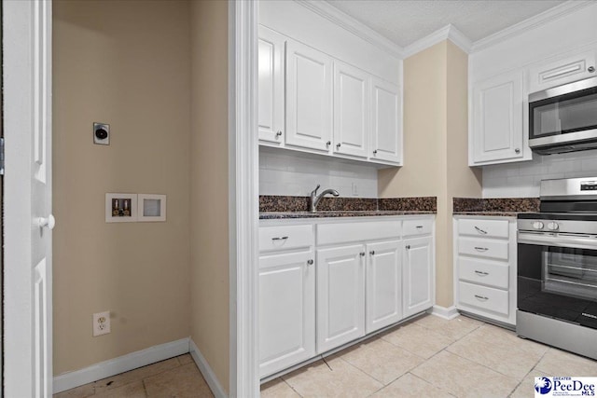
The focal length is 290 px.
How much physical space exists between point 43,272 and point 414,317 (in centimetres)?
248

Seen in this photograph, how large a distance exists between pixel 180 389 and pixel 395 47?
314cm

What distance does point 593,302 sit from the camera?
1.80m

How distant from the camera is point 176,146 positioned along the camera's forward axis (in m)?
1.87

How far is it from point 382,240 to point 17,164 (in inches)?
76.8

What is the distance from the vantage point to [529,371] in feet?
5.48

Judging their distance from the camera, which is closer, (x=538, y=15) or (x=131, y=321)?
(x=131, y=321)

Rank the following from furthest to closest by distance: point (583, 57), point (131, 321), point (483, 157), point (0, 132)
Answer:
point (483, 157), point (583, 57), point (131, 321), point (0, 132)

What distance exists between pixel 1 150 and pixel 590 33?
11.0 ft

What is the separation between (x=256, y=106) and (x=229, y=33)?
1.18 ft

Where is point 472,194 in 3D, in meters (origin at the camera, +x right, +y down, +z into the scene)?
(1.67, -0.04, 2.79)

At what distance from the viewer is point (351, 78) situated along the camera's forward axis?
96.1 inches

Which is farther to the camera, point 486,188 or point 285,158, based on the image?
point 486,188

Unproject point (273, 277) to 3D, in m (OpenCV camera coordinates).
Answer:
(-0.13, 0.41, 1.52)

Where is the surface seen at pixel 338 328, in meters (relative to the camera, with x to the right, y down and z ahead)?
(0.24, 0.80, 1.79)

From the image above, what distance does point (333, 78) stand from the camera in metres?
2.32

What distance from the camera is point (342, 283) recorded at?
1.83 meters

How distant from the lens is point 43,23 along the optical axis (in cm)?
78

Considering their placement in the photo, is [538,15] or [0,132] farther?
[538,15]

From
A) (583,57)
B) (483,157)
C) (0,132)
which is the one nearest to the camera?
(0,132)

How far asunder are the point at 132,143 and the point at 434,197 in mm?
2374

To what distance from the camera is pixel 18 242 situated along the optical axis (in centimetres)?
60

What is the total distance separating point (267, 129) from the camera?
1.97 meters
